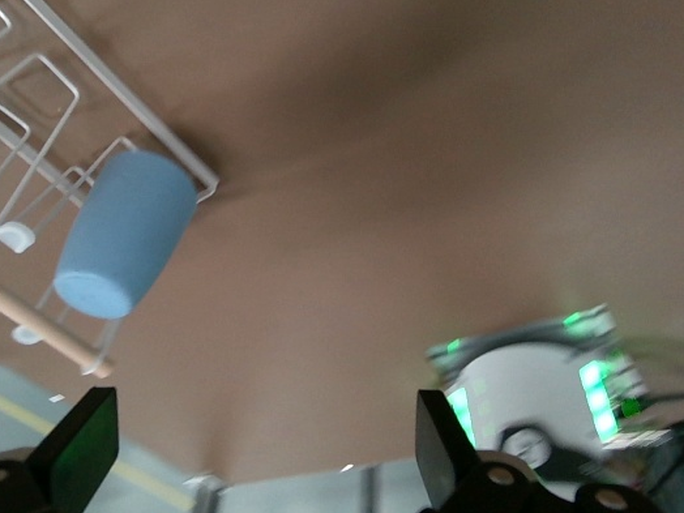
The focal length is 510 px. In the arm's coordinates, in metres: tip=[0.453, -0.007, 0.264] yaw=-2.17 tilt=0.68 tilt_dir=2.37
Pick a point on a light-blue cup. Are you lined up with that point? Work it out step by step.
Light-blue cup: at (136, 213)
Where the gripper would land if it went straight down: (336, 34)
Error right in the picture ≈ -0.122 m
Error up in the picture ≈ -0.075 m
Picture right, in the arm's axes = (cos(yaw), sin(yaw)) = (cos(-2.17), sin(-2.17)) = (-0.564, -0.826)
Picture up, in the arm's axes = (-sin(yaw), cos(yaw)) = (0.826, -0.564)
Move = error right × picture right + error up × picture up = -0.122 × (-0.564, -0.826) + (-0.075) × (0.826, -0.564) = (0.007, 0.143) m
Target = tip + move = (0.453, -0.007) + (0.007, 0.143) = (0.460, 0.136) m
Distance to move = √(0.007² + 0.143²) = 0.143 m
Lined up (within 0.02 m)? 0.143 ≥ 0.02, so no
